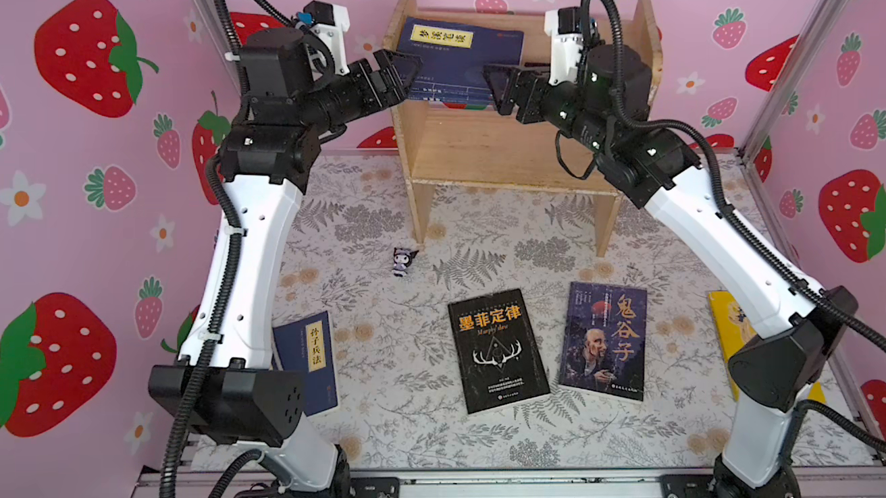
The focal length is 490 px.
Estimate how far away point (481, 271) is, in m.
1.03
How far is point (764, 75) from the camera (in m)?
1.11
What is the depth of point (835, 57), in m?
0.97
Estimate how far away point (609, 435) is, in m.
0.82
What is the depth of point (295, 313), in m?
0.96
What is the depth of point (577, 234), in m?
1.09
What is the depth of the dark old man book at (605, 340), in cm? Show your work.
Physical size ~ 15.2 cm
Opposite edges: (563, 336), (647, 344)
Apparent size = sqrt((647 - 563)**2 + (344 - 336)**2) = 84 px
Depth = focal length * physical size / apparent size = 490 * 15.2 / 84 = 88.7 cm
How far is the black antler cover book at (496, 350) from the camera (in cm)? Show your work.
Physical size ~ 15.2 cm
Opposite edges: (455, 360), (536, 339)
Apparent size = sqrt((536 - 455)**2 + (360 - 339)**2) = 84 px
Depth = focal length * physical size / apparent size = 490 * 15.2 / 84 = 88.7 cm
